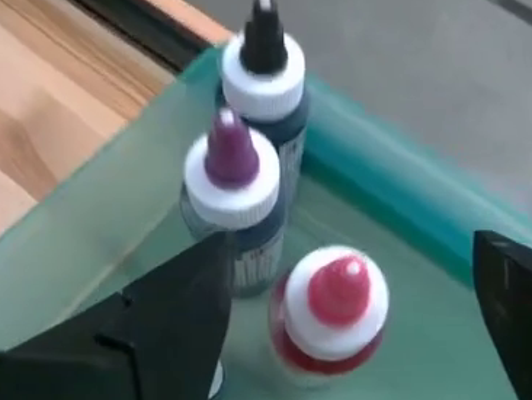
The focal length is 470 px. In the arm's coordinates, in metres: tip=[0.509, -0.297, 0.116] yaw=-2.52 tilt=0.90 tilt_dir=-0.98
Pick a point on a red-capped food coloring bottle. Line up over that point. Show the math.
Red-capped food coloring bottle: pixel (327, 312)
Spot straight below the gripper: (360, 250)
Offset right in the picture ≈ -0.007 m
Offset up in the picture ≈ -0.011 m
Picture right, in the arm's axes = (cos(yaw), sin(yaw)) = (cos(-2.52), sin(-2.52)) = (-0.813, -0.582)
Picture up, in the arm's axes = (-sin(yaw), cos(yaw)) = (0.582, -0.813)
Move = offset right × picture right + offset up × picture up = -0.007 × (-0.813, -0.582) + (-0.011) × (0.582, -0.813) = (-0.001, 0.013) m
Target = tip + move = (0.509, -0.297) + (-0.001, 0.013) = (0.508, -0.284) m
Length of the move = √((-0.001)² + 0.013²) = 0.013 m
Lined up before the move (within 0.02 m)? 0.013 < 0.02, so yes
